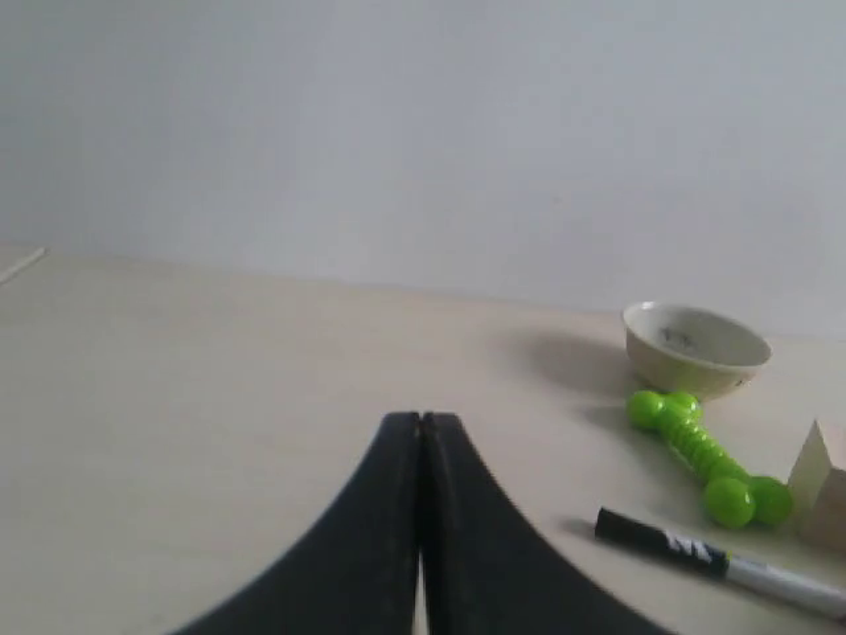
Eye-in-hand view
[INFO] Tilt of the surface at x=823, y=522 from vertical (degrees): 1
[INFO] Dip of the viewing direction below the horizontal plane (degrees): 26
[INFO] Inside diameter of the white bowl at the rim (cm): 12
